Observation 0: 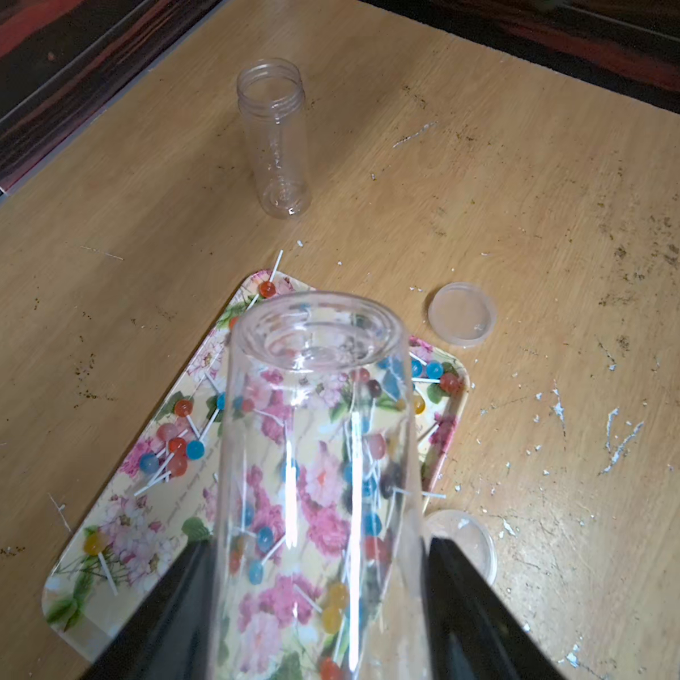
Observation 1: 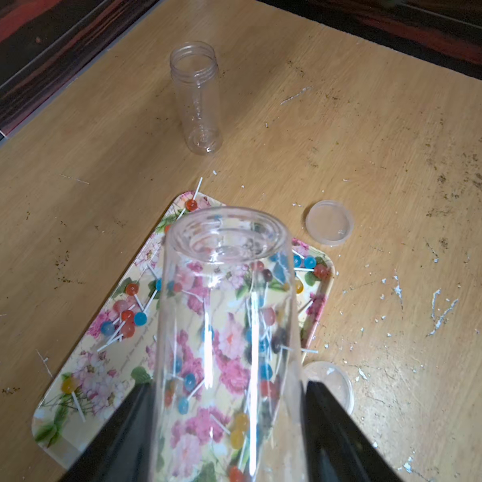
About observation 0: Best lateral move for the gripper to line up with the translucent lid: right.
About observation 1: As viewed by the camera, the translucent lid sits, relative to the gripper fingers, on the right.
